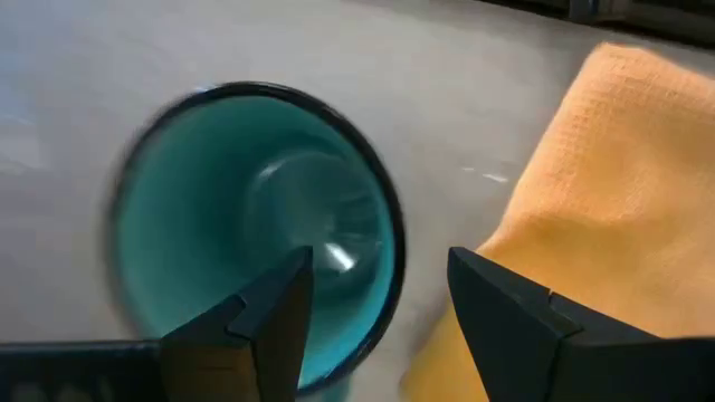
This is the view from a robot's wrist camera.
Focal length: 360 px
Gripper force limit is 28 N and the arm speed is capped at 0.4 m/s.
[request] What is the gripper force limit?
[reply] The gripper force limit is 28 N.
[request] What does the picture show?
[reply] A black two-fingered gripper is above a teal cup with a dark rim, next to an orange-yellow cloth on a pale surface.
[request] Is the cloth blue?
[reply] No, the cloth is orange-yellow.
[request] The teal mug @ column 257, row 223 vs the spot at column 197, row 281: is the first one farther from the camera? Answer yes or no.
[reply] Yes
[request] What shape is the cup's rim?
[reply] The cup's rim is round.
